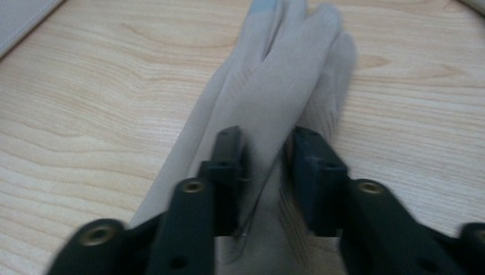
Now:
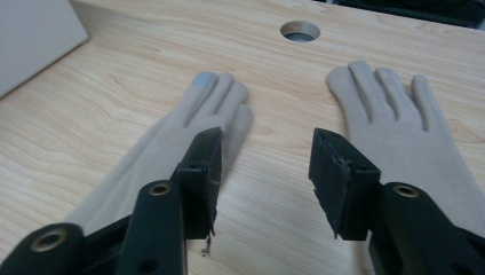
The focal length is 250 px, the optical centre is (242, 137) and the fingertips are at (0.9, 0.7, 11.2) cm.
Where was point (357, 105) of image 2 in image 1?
out of view
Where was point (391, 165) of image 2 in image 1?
out of view
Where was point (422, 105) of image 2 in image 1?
out of view
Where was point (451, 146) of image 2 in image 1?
out of view
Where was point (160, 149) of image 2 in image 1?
[236, 105]
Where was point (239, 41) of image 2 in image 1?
out of view
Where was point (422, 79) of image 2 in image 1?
out of view
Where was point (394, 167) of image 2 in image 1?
out of view
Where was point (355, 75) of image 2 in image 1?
out of view
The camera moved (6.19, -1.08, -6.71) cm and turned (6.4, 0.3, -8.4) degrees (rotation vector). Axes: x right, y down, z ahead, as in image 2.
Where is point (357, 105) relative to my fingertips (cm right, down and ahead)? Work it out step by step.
In image 1: out of view, so can't triangulate
Estimated depth ≈ 21.3 cm
Right of the camera = (x - centre x) × depth / focal length = (357 - 242) × 21.3 / 250 = 9.8 cm
Down from the camera = (y - centre y) × depth / focal length = (105 - 137) × 21.3 / 250 = -2.7 cm
From the fingertips = (right, down, depth) - fingertips = (9.8, -2.7, 21.3) - (0.9, 0.7, 11.2) = (8.9, -3.4, 10.1) cm
If I closed now, would that point be between the fingertips? no
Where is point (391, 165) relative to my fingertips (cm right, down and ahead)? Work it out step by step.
In image 1: out of view, so can't triangulate
Estimated depth ≈ 17.5 cm
Right of the camera ≈ 10.6 cm
Down from the camera ≈ 2.0 cm
From the fingertips = (right, down, depth) - fingertips = (10.6, 2.0, 17.5) - (0.9, 0.7, 11.2) = (9.7, 1.3, 6.3) cm
If I closed now, would that point be between the fingertips? no
